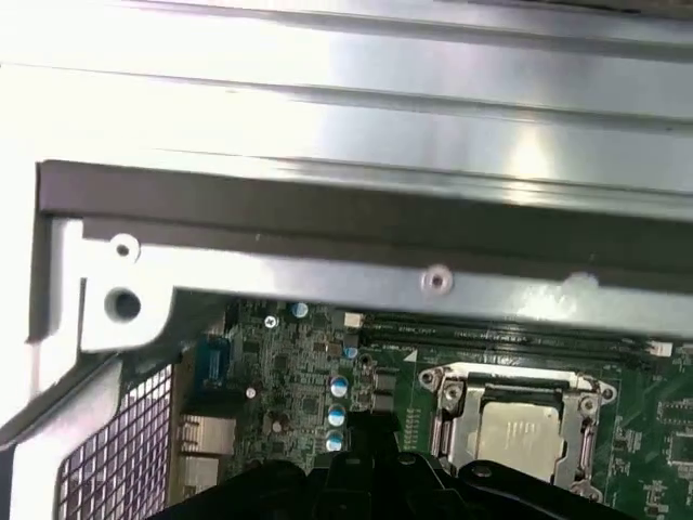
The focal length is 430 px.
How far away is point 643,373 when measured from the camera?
224 mm

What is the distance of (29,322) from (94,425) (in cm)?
2.8

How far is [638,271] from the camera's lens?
0.225 ft

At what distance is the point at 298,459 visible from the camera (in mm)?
226

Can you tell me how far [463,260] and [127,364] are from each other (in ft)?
0.228

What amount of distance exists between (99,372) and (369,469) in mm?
66

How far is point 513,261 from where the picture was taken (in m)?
0.069

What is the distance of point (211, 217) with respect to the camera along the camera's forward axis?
0.223 ft

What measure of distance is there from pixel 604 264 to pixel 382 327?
0.513 ft

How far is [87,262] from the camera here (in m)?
0.070

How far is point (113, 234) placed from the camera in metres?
0.069

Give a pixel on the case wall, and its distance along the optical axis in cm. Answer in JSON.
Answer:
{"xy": [324, 229], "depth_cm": 6.8}

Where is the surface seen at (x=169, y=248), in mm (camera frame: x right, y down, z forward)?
(-29, -3, 69)

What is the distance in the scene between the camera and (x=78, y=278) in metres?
0.070

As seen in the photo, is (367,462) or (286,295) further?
(367,462)

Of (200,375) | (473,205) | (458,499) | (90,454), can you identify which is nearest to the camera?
(473,205)

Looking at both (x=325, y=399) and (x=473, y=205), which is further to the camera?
(x=325, y=399)

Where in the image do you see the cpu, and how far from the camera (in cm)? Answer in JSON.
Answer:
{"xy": [519, 432], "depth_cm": 21.7}

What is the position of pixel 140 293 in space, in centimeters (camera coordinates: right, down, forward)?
(-3.4, 0.5, 7.0)
